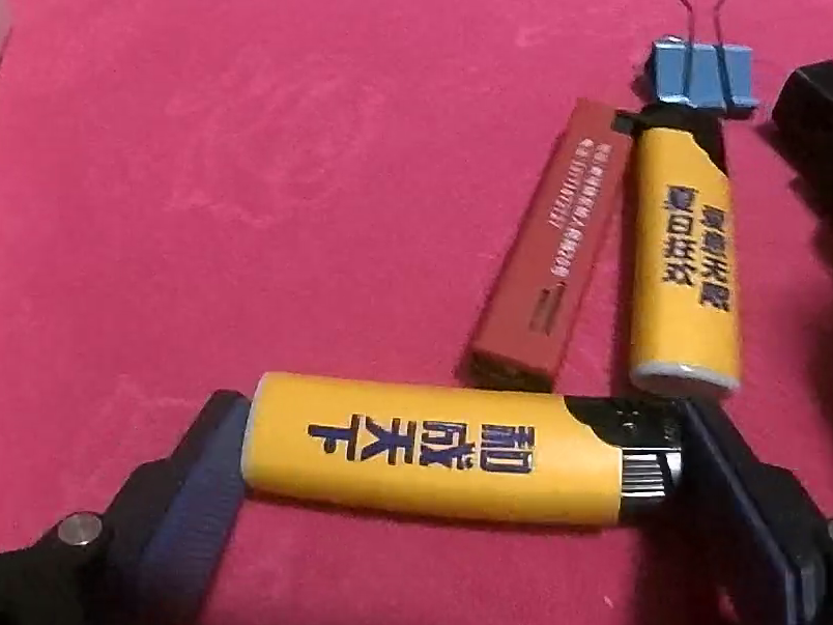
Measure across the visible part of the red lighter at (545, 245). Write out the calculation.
Physical size ≈ 1.8 cm
Edges: (516, 235), (596, 265)
Size in the image = √((596 - 516)² + (265 - 235)²) = 85 px
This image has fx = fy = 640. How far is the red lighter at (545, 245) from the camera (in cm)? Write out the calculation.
Distance from the camera = focal length · physical size / size in the image = 640 · 1.8 / 85 = 13.6 cm
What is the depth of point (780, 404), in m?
0.12
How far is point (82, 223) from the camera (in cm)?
15.0
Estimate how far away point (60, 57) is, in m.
0.20
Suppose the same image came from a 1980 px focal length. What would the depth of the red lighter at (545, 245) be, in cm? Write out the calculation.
Distance from the camera = focal length · physical size / size in the image = 1980 · 1.8 / 85 = 41.9 cm
